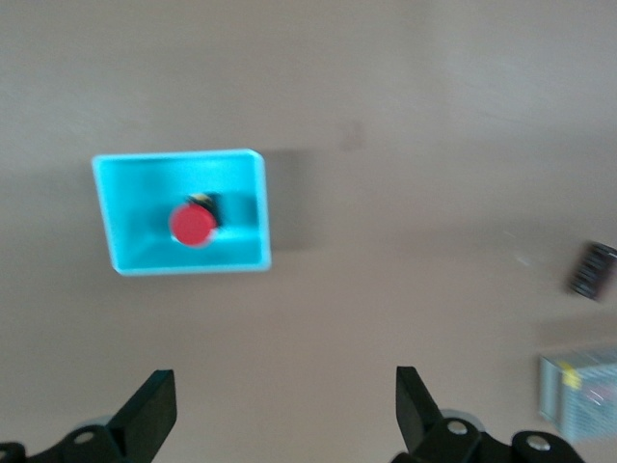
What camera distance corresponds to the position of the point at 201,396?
0.472 m

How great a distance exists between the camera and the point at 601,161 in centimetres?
39.9

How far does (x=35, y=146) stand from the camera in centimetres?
38.3

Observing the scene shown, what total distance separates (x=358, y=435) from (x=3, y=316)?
462 millimetres

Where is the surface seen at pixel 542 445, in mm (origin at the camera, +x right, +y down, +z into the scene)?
(58, 53, 94)

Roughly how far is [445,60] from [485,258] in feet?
0.717

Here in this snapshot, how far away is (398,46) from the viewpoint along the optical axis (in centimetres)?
36.4

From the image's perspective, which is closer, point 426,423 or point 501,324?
point 426,423

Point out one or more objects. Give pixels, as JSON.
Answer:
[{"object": "cyan box", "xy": [178, 160]}]

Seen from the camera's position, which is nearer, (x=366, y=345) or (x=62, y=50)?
(x=62, y=50)

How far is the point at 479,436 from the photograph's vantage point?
10.1cm

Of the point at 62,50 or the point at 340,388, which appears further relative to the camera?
the point at 340,388

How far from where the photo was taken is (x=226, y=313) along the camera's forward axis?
441mm

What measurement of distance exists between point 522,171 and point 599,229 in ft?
0.390

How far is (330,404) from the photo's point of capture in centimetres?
48.0

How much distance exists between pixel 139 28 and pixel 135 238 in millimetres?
204

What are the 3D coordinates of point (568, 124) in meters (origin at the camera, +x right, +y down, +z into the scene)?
(0.269, -0.116, 0.388)

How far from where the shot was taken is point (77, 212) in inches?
15.89
